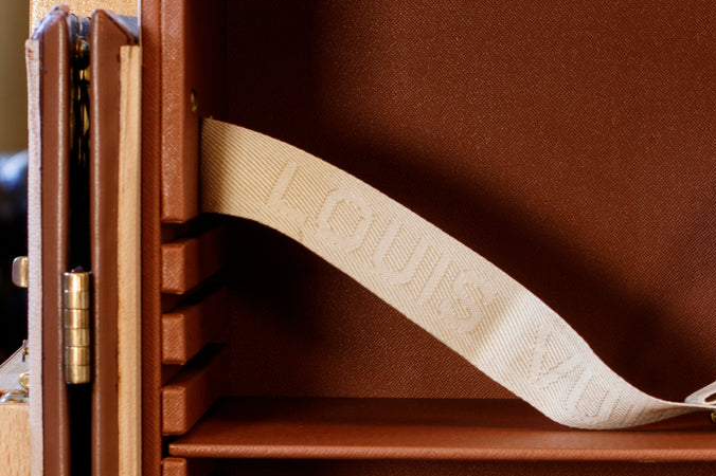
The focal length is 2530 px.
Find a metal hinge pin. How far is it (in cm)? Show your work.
Position in the image: (76, 326)
Endpoints: (76, 269), (78, 385)
Size in the image = sqrt((78 - 76)^2 + (385 - 269)^2) = 116 px
Physical size ≈ 5.5 cm
Distance from the camera = focal length * physical size / size in the image = 2530 * 5.5 / 116 = 120.0 cm
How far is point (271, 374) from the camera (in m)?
1.384
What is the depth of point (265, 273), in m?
1.379
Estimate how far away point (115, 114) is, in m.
1.198
